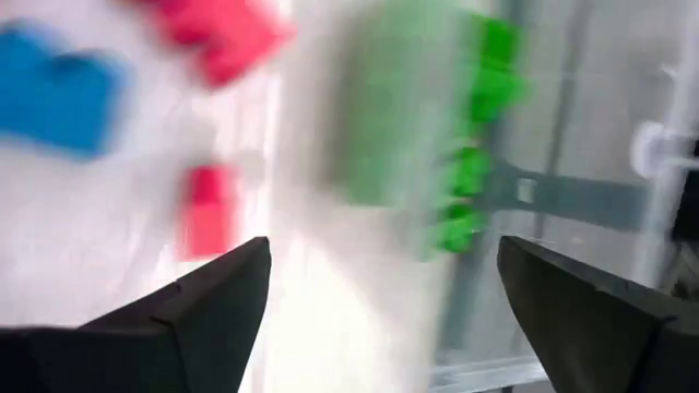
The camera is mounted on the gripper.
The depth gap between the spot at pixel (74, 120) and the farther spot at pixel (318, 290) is 0.107 m.
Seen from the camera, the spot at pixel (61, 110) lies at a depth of 0.185 m.
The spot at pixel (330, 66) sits 0.271 m from the camera.
